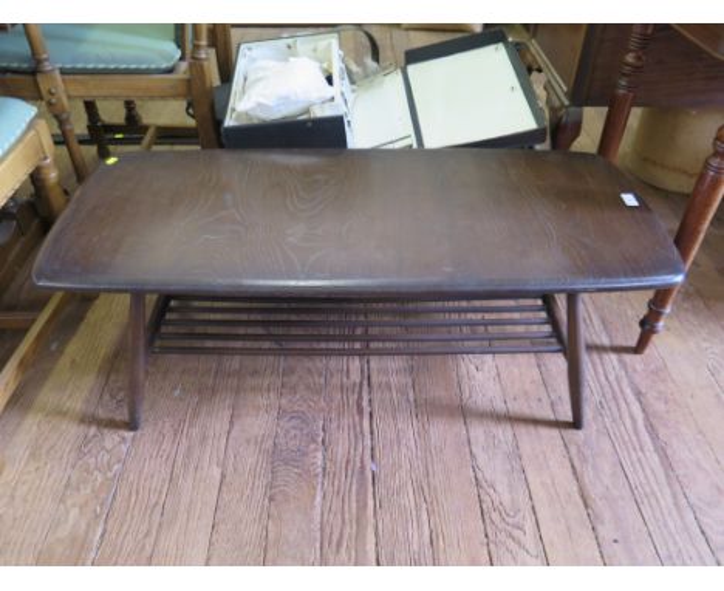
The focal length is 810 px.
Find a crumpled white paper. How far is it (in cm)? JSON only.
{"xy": [283, 88], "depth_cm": 166.3}
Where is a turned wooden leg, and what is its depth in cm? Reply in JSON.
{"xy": [54, 98], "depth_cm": 175.2}
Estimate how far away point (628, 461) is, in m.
1.540
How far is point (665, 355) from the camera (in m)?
1.734
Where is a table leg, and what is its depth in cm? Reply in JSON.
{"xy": [136, 358], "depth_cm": 150.4}
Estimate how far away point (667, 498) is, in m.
1.487
